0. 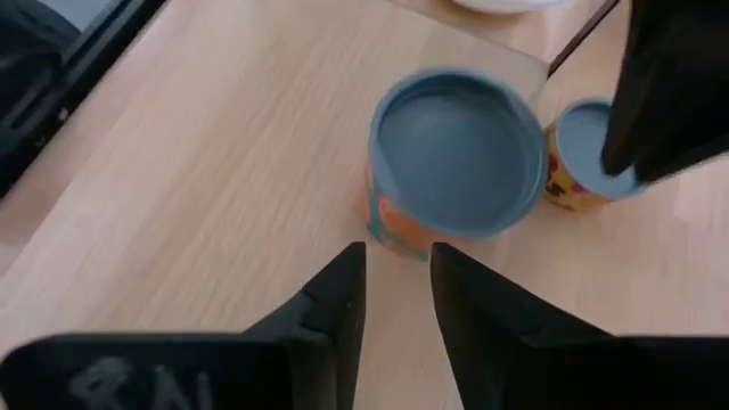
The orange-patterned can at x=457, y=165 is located 0.05 m from the end effector's fingertips.
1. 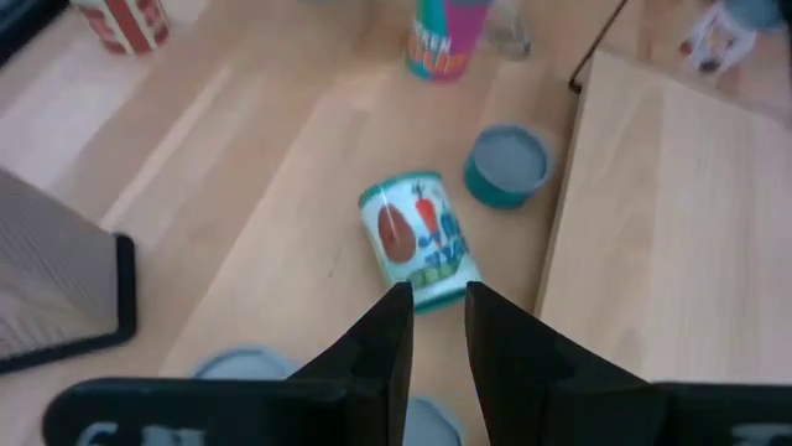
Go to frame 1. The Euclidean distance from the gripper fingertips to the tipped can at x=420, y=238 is 0.14 m.
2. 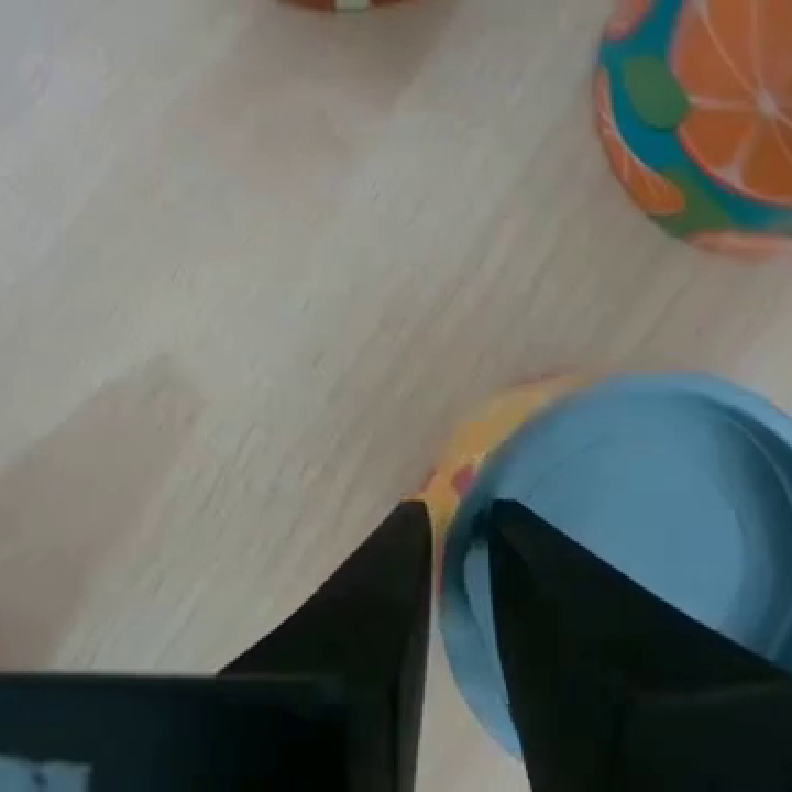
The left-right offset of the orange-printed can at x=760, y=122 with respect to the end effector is 0.04 m right.
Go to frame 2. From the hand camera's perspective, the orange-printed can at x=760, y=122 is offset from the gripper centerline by 0.06 m up.
